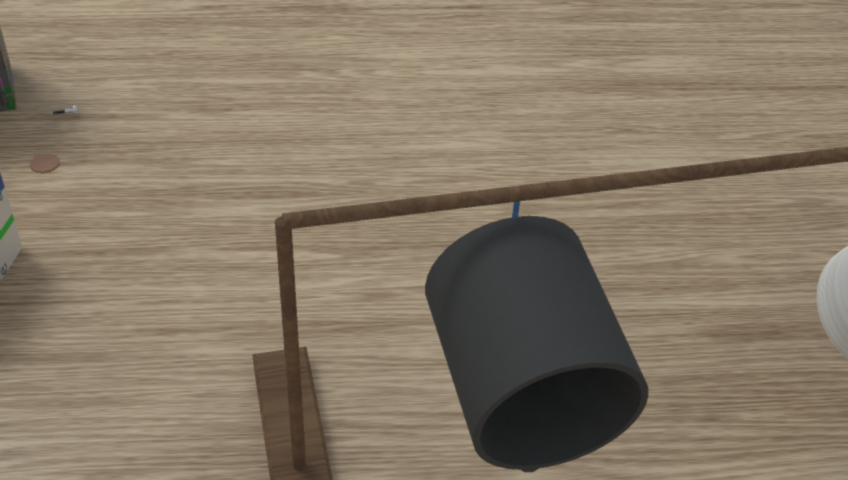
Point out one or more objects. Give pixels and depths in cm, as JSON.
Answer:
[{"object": "mug", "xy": [526, 333], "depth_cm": 40.3}]

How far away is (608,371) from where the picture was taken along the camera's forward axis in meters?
0.448

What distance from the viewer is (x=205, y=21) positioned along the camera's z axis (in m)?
0.855

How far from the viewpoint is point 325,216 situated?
0.414 m

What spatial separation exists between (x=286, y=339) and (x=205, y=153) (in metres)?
0.302

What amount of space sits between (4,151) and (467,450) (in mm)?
392

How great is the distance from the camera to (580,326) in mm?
405

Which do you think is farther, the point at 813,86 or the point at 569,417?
the point at 813,86

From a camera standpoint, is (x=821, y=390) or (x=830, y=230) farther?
(x=830, y=230)

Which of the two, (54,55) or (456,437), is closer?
(456,437)

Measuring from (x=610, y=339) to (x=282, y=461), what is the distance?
0.648ft

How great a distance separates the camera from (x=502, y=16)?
2.884 ft

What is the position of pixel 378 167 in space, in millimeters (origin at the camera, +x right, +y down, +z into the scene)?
(-31, -50, 721)

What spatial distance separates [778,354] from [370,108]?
0.337 m

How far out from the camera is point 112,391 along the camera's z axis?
0.567m

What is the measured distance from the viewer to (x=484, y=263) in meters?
0.429

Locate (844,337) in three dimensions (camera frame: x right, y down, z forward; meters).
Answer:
(0.215, 0.050, 0.538)

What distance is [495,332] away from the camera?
0.409 m
